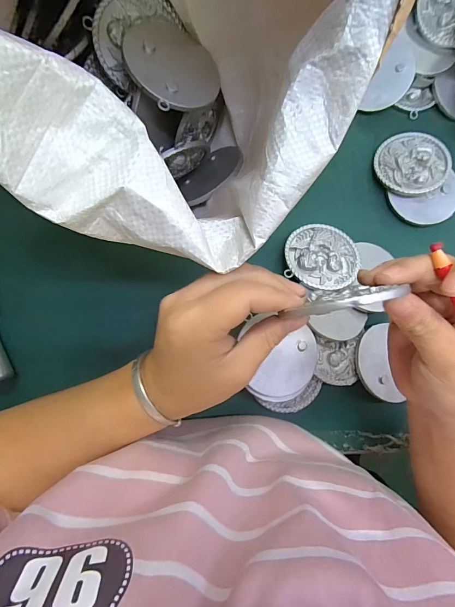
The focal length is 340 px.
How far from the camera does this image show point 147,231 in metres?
0.182

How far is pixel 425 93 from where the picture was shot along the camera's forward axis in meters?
0.380

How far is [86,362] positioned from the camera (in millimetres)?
321

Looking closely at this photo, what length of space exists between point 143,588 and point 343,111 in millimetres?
232

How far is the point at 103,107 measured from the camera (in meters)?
0.165

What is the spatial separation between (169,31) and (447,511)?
1.374 ft

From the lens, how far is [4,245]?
315mm

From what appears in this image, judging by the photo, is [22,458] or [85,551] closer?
[85,551]

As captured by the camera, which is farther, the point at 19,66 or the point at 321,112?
the point at 321,112

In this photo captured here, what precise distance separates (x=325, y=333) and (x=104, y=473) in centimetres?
20.9

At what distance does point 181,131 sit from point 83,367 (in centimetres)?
22.6

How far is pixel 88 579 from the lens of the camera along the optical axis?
5.46 inches

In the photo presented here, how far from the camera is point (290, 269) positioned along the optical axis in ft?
1.072

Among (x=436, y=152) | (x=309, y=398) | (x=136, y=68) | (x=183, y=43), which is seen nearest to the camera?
(x=136, y=68)

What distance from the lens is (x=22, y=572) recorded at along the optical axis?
14.4 cm

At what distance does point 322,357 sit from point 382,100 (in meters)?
0.280

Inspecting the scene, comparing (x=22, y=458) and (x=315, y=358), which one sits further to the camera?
(x=315, y=358)

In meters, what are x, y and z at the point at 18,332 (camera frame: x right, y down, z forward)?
(-0.192, 0.027, 0.314)

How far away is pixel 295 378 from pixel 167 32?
0.296m

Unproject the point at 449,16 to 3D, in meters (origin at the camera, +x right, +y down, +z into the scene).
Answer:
(0.230, -0.298, 0.355)

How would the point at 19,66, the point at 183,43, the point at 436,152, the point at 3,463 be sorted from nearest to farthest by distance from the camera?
the point at 19,66, the point at 3,463, the point at 183,43, the point at 436,152

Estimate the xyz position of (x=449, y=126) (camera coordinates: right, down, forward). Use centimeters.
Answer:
(24.9, -19.8, 38.3)

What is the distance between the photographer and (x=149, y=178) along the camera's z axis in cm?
17.2
